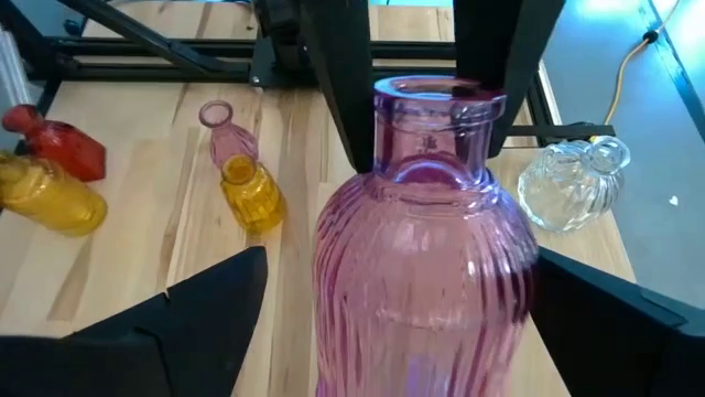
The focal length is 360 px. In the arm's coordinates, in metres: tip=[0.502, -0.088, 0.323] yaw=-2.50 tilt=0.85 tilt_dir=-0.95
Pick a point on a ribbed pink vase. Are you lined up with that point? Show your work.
Ribbed pink vase: pixel (426, 251)
Spot straight below the gripper: (394, 260)
Error right in the image ≈ 0.003 m
Error up in the image ≈ -0.010 m (as if seen from straight overhead; perspective puts the point's pixel above the landing spot)
Image right, in the arm's axes = (cos(yaw), sin(yaw)) = (cos(-2.50), sin(-2.50)) = (-0.801, -0.598)
Image up, in the arm's axes = (-sin(yaw), cos(yaw)) = (0.598, -0.801)
Move = error right × image right + error up × image up = 0.003 × (-0.801, -0.598) + (-0.010) × (0.598, -0.801) = (-0.008, 0.006) m
Goal = tip + move = (0.502, -0.088) + (-0.008, 0.006) = (0.494, -0.082) m
Distance to move = √((-0.008)² + 0.006²) = 0.010 m
Lined up (within 0.02 m)? 0.010 < 0.02, so yes
